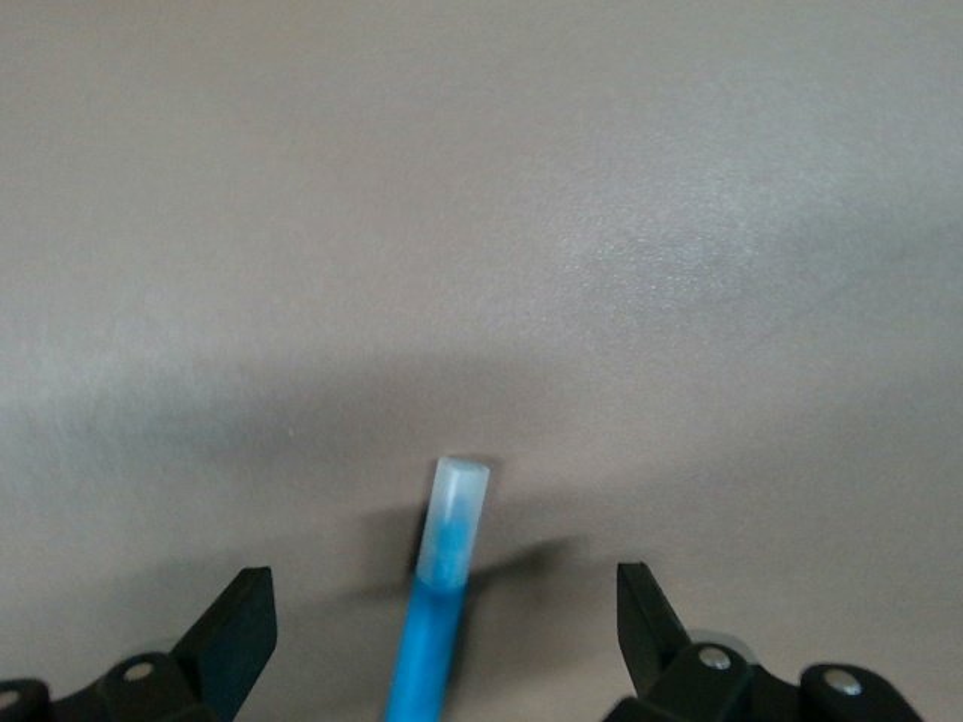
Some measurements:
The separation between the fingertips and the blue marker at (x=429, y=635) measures 0.9 in.
